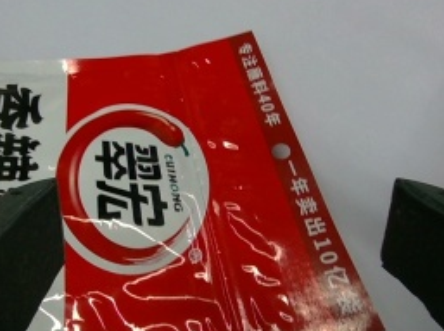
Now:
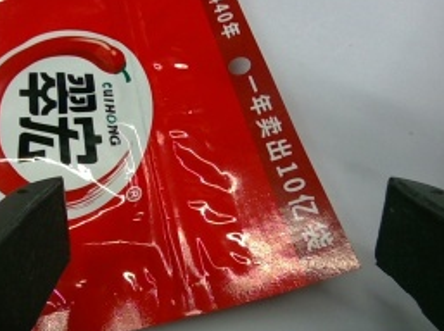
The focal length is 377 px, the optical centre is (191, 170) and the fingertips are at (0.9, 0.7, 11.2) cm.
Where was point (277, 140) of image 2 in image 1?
[313, 218]
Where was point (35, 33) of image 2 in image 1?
[104, 105]
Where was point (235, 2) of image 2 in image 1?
[276, 95]
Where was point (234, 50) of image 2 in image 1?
[276, 137]
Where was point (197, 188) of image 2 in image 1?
[249, 254]
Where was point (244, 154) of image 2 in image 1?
[286, 228]
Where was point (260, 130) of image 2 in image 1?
[299, 208]
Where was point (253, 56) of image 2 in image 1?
[292, 143]
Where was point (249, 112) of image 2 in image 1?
[290, 192]
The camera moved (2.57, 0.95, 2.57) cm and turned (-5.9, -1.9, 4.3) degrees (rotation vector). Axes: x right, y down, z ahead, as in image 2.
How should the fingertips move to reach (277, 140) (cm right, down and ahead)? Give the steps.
Match in image 1: (313, 218)
Lens distortion: small
With the camera's turn undone = (313, 218) rotated by (5.9, 1.9, -4.3) degrees = (328, 170)
Disparity in x = 328 − 277 = 51 px
Pixels from centre = 328 − 191 = 137 px
Depth = (focal length × move right − pixels from centre × move ahead) ÷ disparity = (377 × 2.57 − 137 × 2.57) ÷ 51 = (968.89 − 352.09) ÷ 51 = 616.8 ÷ 51 = 12.1 cm
Right of the camera = (x − centre x) × depth ÷ focal length = (277 − 191) × 12.1 ÷ 377 = 2.8 cm
Down from the camera = (y − centre y) × depth ÷ focal length = (140 − 170) × 12.1 ÷ 377 = -1.0 cm
From the fingertips = (right, down, depth) − fingertips = (2.8, -1.0, 12.1) − (0.9, 0.7, 11.2) = (1.9, -1.7, 0.9) cm
Between the fingers? maybe
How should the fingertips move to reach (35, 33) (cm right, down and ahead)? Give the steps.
Match in image 1: (104, 105)
Lens distortion: small
With the camera's turn undone = (104, 105) rotated by (5.9, 1.9, -4.3) degrees = (109, 71)
Disparity in x = 109 − 35 = 74 px
Pixels from centre = 109 − 191 = -82 px
Depth = (focal length × move right − pixels from centre × move ahead) ÷ disparity = (377 × 2.57 − (-82) × 2.57) ÷ 74 = (968.89 − (-210.74)) ÷ 74 = 1179.63 ÷ 74 = 15.9 cm
Right of the camera = (x − centre x) × depth ÷ focal length = (35 − 191) × 15.9 ÷ 377 = -6.6 cm
Down from the camera = (y − centre y) × depth ÷ focal length = (33 − 170) × 15.9 ÷ 377 = -5.8 cm
From the fingertips = (right, down, depth) − fingertips = (-6.6, -5.8, 15.9) − (0.9, 0.7, 11.2) = (-7.5, -6.5, 4.7) cm
Between the fingers? no
